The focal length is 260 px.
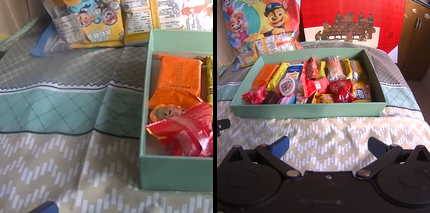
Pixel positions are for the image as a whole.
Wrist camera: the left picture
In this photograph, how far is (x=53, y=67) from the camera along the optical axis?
41.8 centimetres

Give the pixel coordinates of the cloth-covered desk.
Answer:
[53, 161]

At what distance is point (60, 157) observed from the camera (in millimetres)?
292

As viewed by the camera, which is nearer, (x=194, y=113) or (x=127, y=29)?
(x=194, y=113)

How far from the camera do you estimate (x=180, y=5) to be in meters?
0.396

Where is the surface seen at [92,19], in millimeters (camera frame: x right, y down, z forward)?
(-26, -149, 427)

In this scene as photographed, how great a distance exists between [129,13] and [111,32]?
45mm

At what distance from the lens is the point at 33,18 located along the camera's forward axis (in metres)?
0.568

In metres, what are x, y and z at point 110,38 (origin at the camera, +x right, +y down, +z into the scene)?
(0.006, -0.119, 0.441)

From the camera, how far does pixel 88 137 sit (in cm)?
30.5

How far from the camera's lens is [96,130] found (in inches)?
11.95

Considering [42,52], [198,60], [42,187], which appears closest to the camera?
[42,187]

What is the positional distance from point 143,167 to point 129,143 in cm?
7.3

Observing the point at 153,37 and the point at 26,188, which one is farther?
the point at 153,37

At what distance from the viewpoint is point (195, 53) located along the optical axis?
0.386 m

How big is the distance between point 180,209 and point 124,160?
0.080 meters

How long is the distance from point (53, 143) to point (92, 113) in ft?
0.210

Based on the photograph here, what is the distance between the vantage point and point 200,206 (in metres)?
0.223
